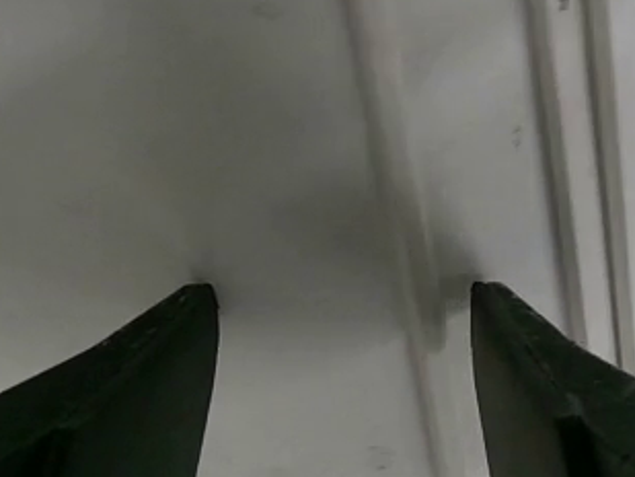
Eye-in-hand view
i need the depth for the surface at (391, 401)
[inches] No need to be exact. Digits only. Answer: 7
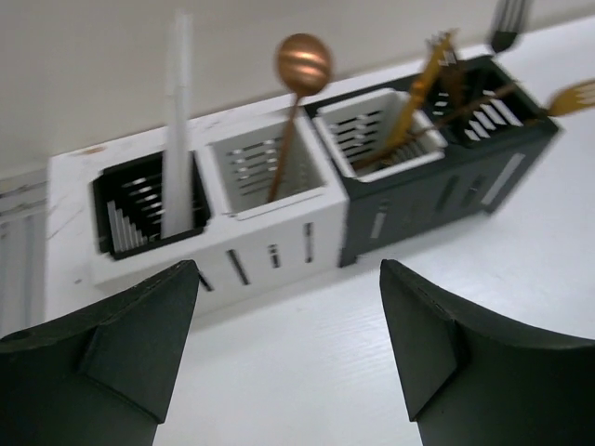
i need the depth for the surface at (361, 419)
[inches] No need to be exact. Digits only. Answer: 12
